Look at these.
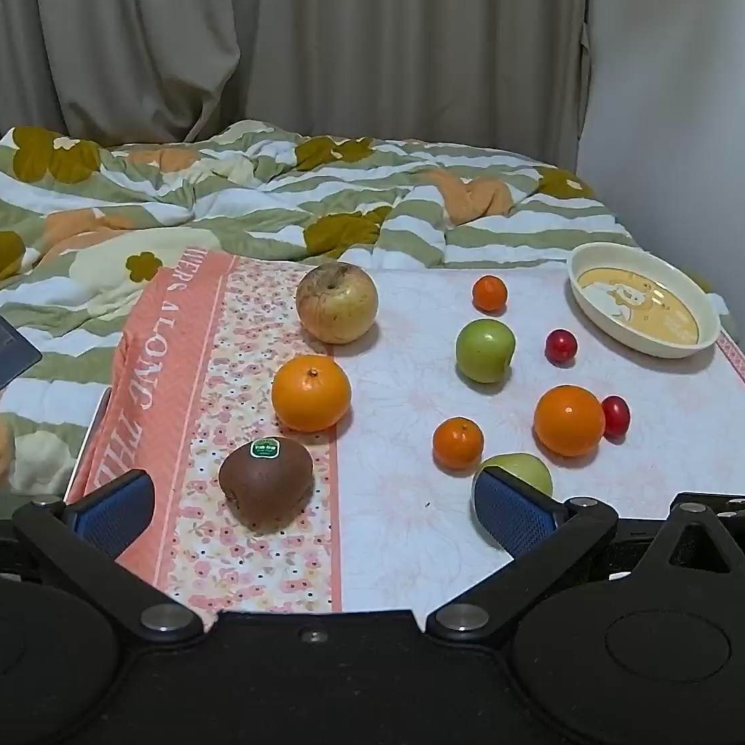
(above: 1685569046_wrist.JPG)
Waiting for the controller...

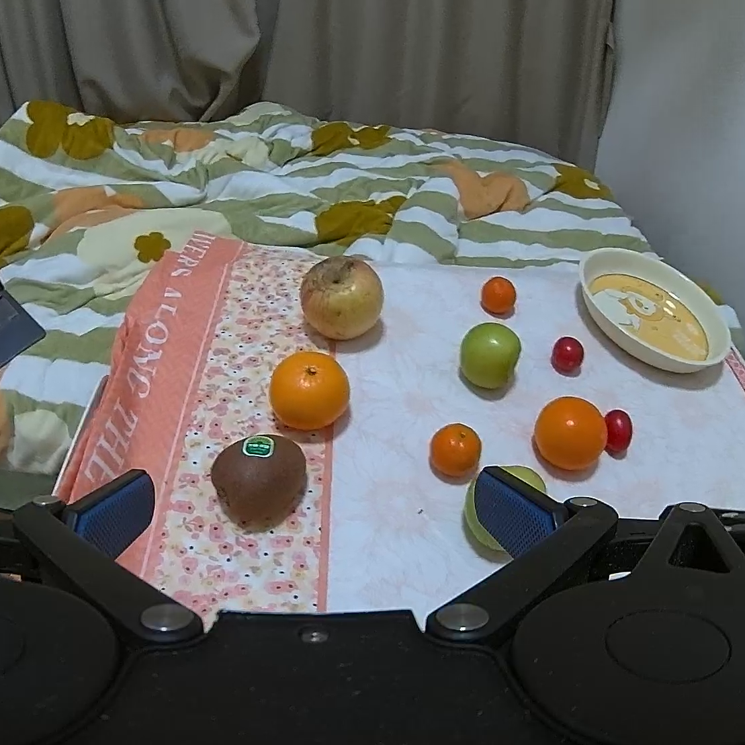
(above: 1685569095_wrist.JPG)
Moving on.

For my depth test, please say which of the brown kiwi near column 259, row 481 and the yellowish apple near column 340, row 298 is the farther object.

The yellowish apple

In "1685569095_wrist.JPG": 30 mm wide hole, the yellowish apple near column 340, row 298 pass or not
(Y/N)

N

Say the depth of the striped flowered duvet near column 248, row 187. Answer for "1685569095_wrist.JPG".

Approximately 1006 mm

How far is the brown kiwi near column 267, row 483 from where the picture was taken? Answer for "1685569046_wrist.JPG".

Approximately 304 mm

